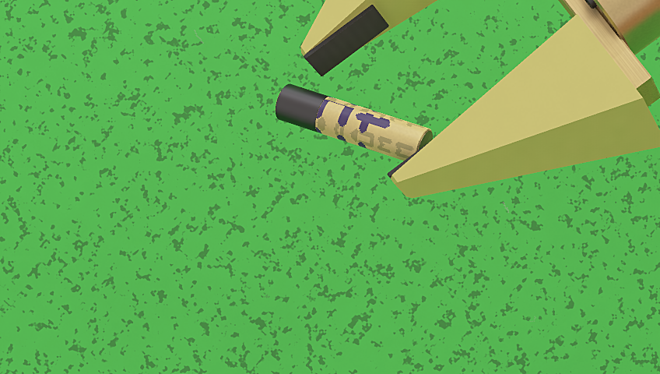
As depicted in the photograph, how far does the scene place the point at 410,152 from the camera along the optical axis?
2.018 ft

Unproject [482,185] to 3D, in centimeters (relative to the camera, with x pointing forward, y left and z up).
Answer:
(82.9, -5.6, 0.0)

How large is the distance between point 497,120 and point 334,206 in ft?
0.77

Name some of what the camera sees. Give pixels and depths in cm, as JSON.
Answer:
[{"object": "battery", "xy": [350, 122], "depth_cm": 62.2}]

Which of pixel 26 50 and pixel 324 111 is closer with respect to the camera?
pixel 324 111

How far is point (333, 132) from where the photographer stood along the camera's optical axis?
2.050 ft

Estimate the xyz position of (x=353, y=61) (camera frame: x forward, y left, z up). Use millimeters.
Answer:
(835, -9, 46)

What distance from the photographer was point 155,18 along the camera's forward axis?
0.84m

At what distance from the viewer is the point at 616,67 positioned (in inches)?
23.12

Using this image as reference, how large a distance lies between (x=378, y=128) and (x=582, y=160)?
5.6 cm

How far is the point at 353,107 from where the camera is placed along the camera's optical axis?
0.62 m

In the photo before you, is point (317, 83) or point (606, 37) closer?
point (606, 37)

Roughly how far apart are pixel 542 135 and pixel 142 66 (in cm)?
27.0

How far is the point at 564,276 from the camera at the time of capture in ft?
2.71

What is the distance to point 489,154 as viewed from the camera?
60.2 centimetres

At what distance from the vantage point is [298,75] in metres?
0.83

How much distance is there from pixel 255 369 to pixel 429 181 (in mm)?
224

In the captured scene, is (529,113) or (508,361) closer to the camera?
(529,113)
